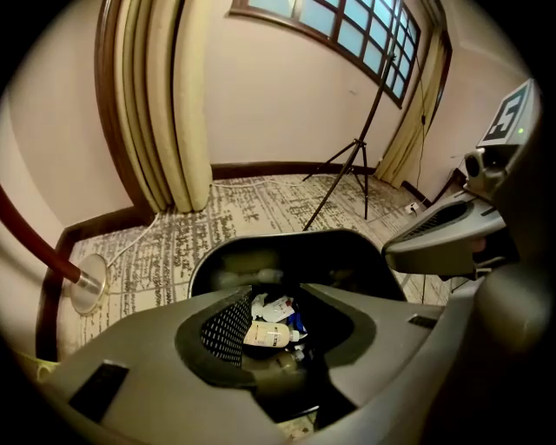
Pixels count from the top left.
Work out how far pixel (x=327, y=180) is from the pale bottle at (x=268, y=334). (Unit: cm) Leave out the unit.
108.7
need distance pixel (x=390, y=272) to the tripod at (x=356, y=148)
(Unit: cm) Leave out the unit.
55.8
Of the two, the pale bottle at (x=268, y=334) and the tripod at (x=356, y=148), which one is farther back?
tripod
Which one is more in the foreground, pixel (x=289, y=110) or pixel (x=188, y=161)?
pixel (x=188, y=161)
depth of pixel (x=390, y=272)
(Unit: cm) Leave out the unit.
15.3
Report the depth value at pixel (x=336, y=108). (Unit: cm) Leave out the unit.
70.3
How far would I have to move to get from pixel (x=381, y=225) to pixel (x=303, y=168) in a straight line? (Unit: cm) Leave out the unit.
71.7
